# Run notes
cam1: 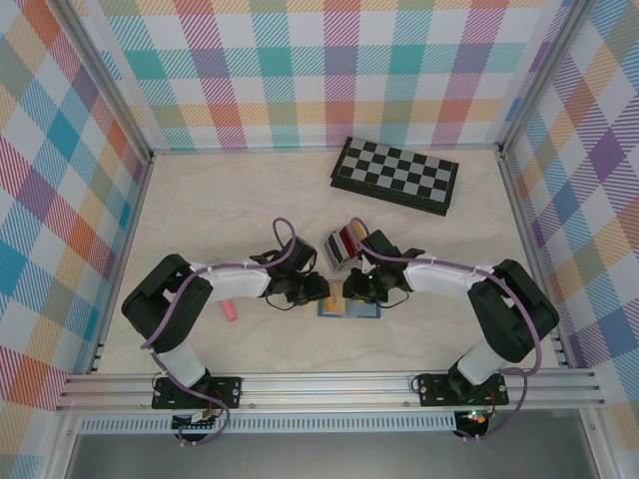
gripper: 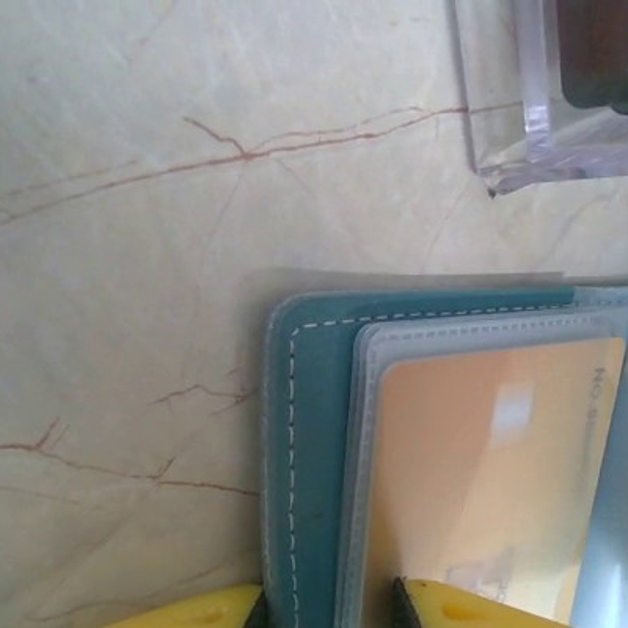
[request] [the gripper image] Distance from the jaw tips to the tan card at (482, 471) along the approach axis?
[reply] 0.4 in
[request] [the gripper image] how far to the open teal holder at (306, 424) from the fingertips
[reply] 1.3 in
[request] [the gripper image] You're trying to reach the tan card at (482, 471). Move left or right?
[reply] Right
